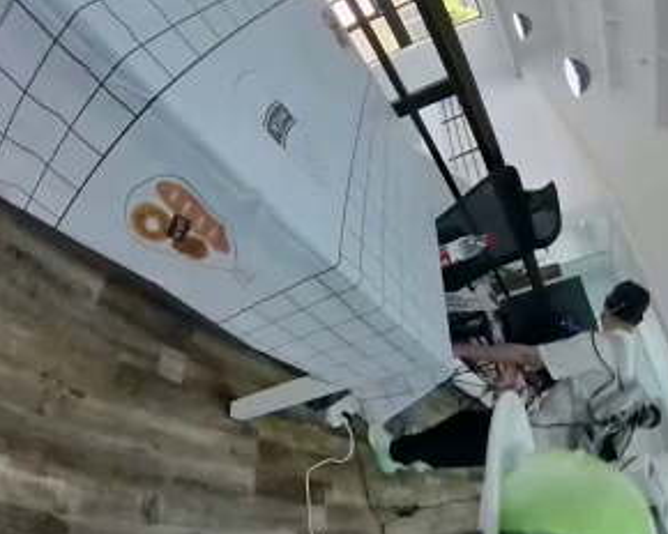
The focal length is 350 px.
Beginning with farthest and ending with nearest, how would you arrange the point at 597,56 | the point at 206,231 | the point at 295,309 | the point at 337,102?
1. the point at 597,56
2. the point at 337,102
3. the point at 295,309
4. the point at 206,231

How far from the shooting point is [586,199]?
3.740 m

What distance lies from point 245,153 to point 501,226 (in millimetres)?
1148

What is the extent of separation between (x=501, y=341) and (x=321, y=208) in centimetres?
126.6

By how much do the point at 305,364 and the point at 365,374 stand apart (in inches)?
5.35

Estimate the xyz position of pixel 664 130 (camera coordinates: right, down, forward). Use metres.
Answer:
(4.053, -2.234, 3.319)

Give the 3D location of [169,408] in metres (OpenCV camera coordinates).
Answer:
(-0.490, 0.366, 0.988)

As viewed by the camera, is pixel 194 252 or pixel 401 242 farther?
pixel 401 242

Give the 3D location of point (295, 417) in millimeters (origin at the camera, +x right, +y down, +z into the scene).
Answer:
(-172, 559, 1312)

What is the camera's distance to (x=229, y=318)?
627 mm

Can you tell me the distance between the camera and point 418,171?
114.1cm

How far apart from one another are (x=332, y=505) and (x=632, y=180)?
4.754m

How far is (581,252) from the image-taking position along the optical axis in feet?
14.020

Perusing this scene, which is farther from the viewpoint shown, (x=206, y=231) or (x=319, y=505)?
(x=319, y=505)

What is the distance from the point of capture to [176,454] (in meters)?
0.927

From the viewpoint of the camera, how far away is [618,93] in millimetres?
4027

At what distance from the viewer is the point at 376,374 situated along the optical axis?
770 millimetres

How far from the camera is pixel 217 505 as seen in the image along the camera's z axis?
921mm

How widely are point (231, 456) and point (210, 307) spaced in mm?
681

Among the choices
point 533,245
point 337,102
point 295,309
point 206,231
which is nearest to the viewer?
point 206,231

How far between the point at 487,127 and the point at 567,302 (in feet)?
3.142

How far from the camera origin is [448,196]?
150.4 cm

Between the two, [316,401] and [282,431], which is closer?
[282,431]
